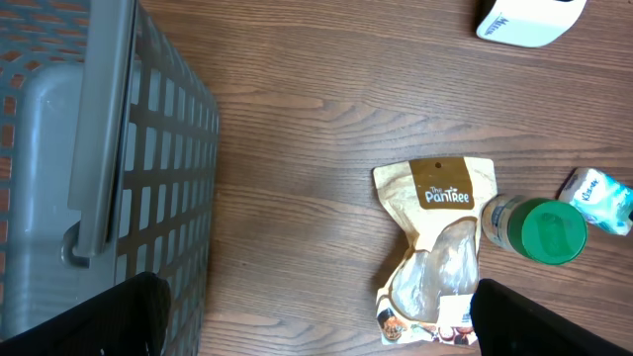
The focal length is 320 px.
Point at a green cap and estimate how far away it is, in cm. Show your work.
Pixel: (546, 225)
Endpoints: (537, 260), (557, 201)
Span in pixels = sqrt((557 - 537)**2 + (260 - 201)**2) = 62 px
Actual span ~ 6.3 cm
Distance = focal length * actual span / span in pixels = 320 * 6.3 / 62 = 32.5 cm
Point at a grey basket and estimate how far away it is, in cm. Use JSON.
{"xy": [111, 124], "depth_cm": 12.8}
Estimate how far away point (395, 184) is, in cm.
37.7
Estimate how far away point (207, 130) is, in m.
0.331
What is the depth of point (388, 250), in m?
0.408
